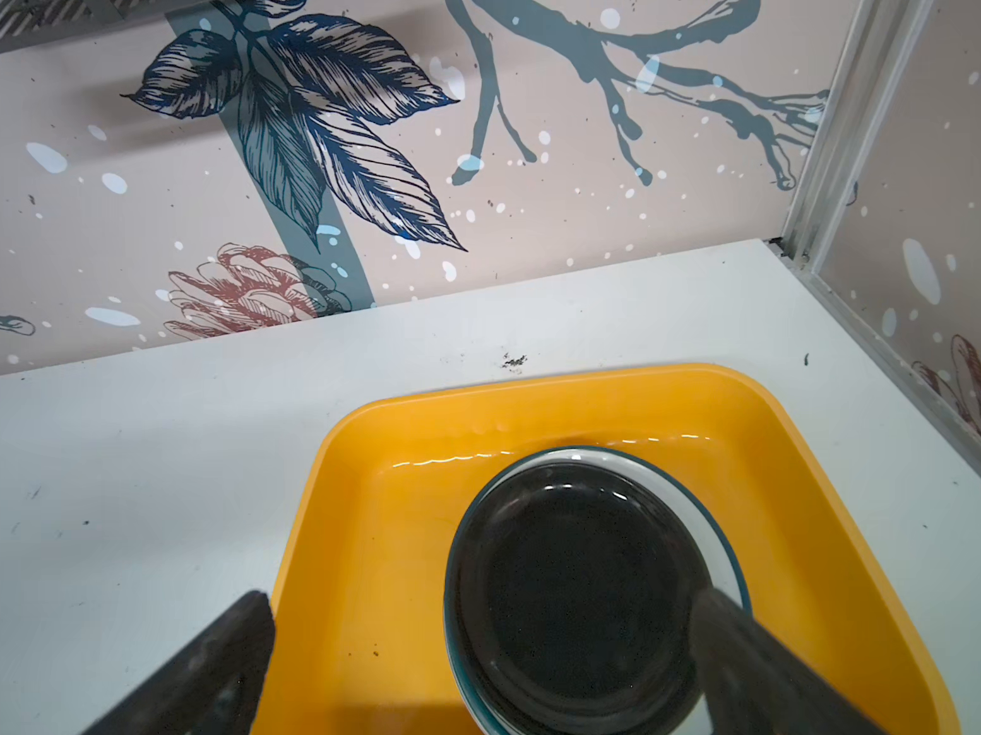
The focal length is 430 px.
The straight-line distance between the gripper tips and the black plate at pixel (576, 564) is 198 mm.
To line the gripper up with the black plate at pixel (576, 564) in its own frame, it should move 59 mm to the right and 138 mm down.
